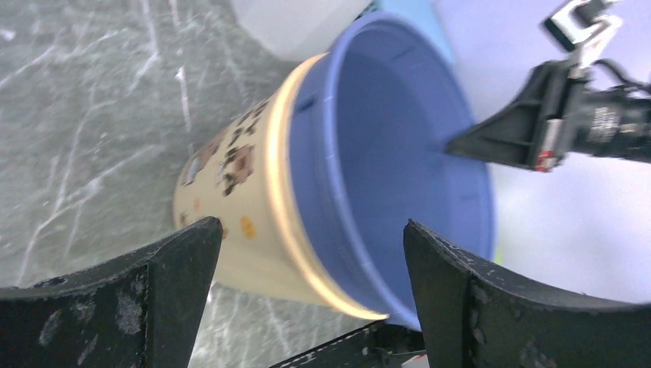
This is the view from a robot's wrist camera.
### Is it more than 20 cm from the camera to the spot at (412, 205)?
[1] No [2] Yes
[2] Yes

